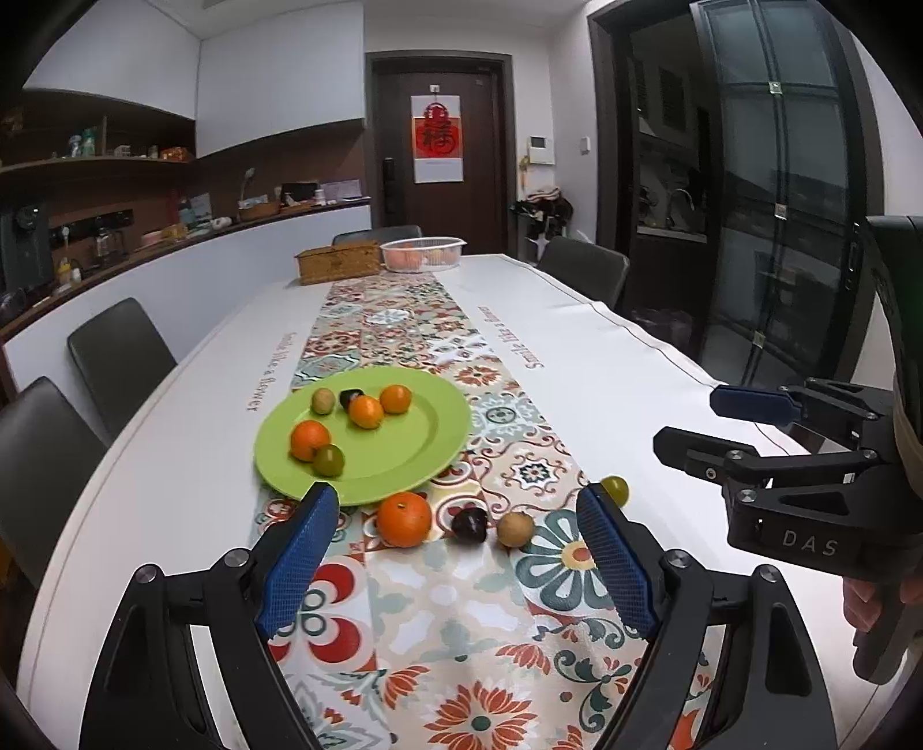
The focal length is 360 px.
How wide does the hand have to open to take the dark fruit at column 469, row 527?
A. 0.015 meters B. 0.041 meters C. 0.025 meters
C
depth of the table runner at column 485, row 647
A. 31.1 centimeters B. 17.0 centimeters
B
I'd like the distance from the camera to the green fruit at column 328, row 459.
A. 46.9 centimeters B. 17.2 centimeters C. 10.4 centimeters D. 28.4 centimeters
D
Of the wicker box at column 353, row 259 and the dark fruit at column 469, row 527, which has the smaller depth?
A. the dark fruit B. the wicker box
A
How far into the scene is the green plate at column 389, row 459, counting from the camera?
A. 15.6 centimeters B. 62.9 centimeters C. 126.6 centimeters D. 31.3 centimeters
D
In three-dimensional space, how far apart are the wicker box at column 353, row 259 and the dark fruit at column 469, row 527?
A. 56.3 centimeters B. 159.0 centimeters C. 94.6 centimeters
C
